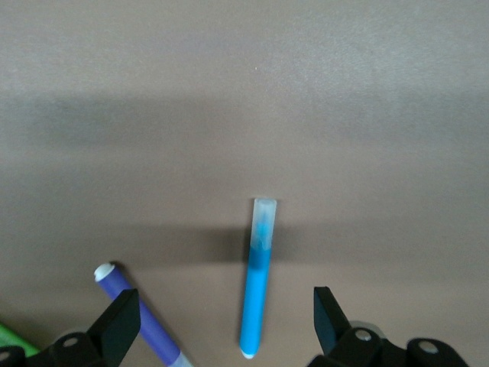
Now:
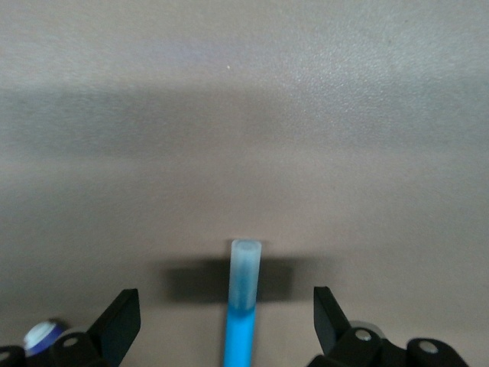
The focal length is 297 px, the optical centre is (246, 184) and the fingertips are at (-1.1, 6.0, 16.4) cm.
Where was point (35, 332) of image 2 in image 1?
[100, 270]
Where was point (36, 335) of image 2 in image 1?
[101, 272]
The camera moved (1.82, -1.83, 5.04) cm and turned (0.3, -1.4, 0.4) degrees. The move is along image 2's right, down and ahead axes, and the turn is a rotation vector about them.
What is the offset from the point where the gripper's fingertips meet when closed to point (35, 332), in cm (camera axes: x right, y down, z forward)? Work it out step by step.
Same point in image 1: (100, 270)
Lens distortion: small
Without the rotation = (100, 270) rotated by (-0.3, 1.4, -0.4) degrees = (109, 272)
Parallax in x = 109 - 35 = 74 px
Pixels from centre = 109 - 246 = -137 px
Depth = (focal length × move right - pixels from centre × move ahead) / parallax = (297 × 1.82 - (-137) × 5.04) / 74 = (540.54 - (-690.48)) / 74 = 1231.02 / 74 = 16.6 cm
Right of the camera ≈ -11.9 cm
Down from the camera ≈ 8.4 cm
From the fingertips = (right, down, depth) - fingertips = (-11.9, 8.4, 16.6) - (-1.1, 6.0, 16.4) = (-10.8, 2.4, 0.2) cm
Would the fingertips close on that exact spot? no
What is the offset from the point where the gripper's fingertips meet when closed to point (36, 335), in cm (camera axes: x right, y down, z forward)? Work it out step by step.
Same point in image 1: (101, 272)
Lens distortion: small
Without the rotation = (101, 272) rotated by (-0.3, 1.4, -0.4) degrees = (110, 274)
Parallax in x = 110 - 36 = 74 px
Pixels from centre = 110 - 246 = -136 px
Depth = (focal length × move right - pixels from centre × move ahead) / parallax = (297 × 1.82 - (-136) × 5.04) / 74 = (540.54 - (-685.44)) / 74 = 1225.98 / 74 = 16.6 cm
Right of the camera ≈ -11.9 cm
Down from the camera ≈ 8.5 cm
From the fingertips = (right, down, depth) - fingertips = (-11.9, 8.5, 16.6) - (-1.1, 6.0, 16.4) = (-10.8, 2.5, 0.2) cm
Would the fingertips close on that exact spot? no
